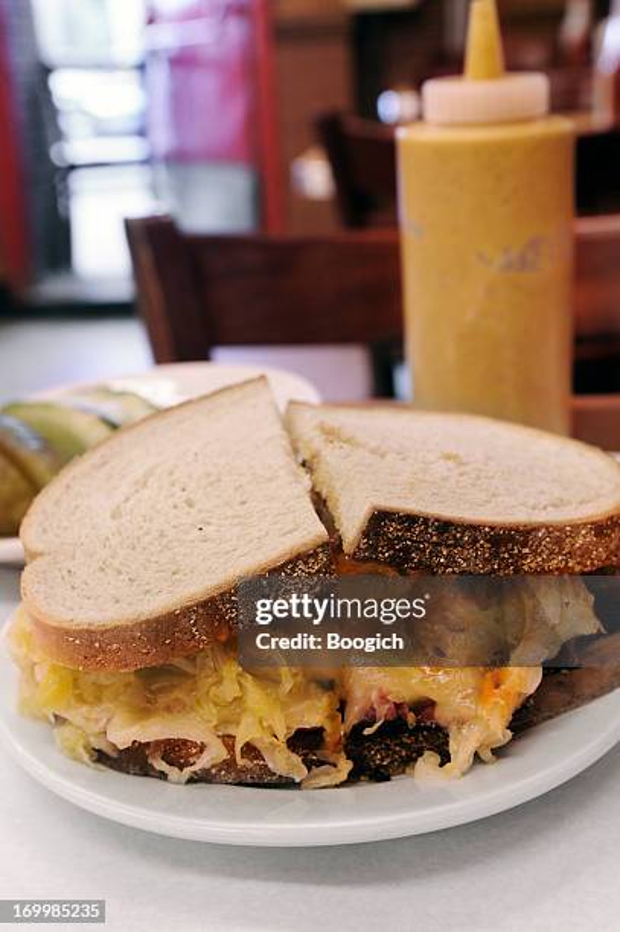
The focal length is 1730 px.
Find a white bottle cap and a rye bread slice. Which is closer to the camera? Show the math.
White bottle cap: at (486, 99), depth ≈ 70.1 cm
Rye bread slice: at (168, 532), depth ≈ 58.2 cm
Compare the depths: 58.2 < 70.1
Closer to the camera: rye bread slice
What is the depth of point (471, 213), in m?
0.72
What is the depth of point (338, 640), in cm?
51.5
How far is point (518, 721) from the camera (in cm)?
53.4
